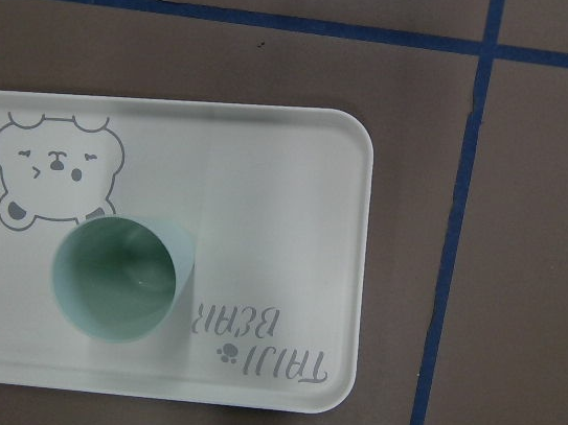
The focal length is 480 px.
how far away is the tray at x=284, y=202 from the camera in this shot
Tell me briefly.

From where the picture was taken, the tray at x=284, y=202 is about 0.355 m away.

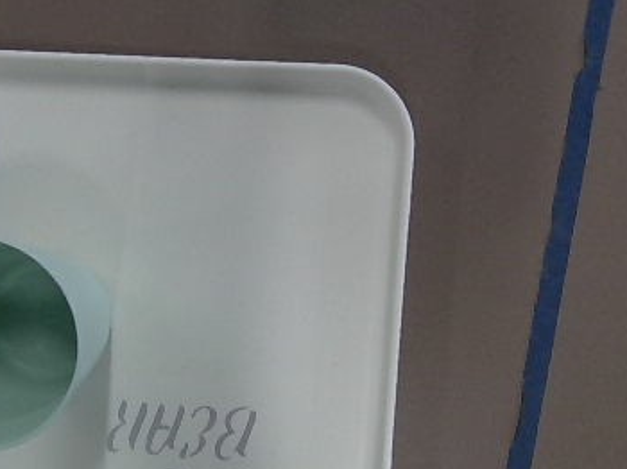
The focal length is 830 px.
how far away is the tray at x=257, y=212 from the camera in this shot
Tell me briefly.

From where the picture was taken, the tray at x=257, y=212 is about 0.358 m away.

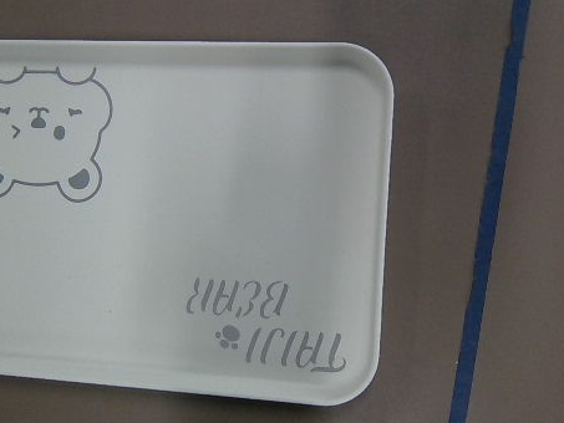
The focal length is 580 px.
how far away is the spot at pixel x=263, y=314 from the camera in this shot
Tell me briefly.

From where the picture was taken, the spot at pixel x=263, y=314 is about 0.365 m away.

